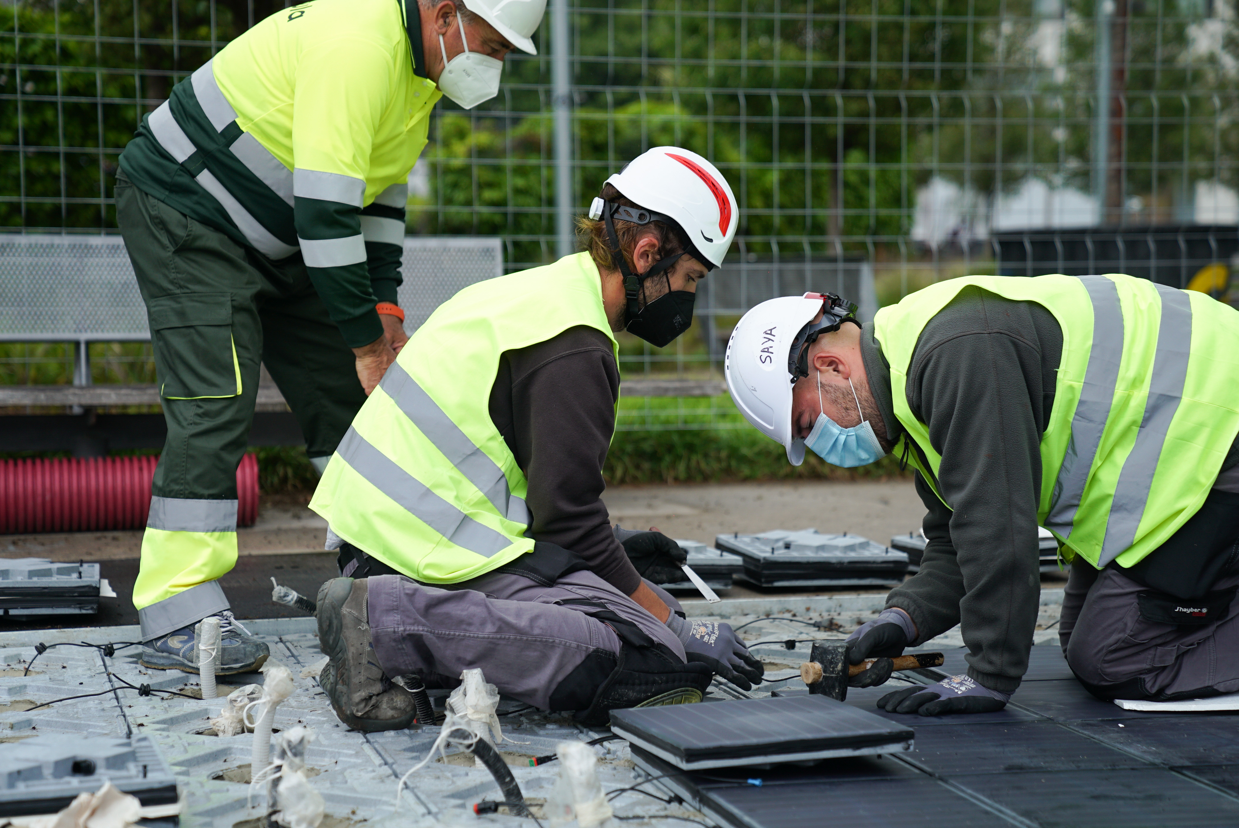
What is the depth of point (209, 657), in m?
5.523
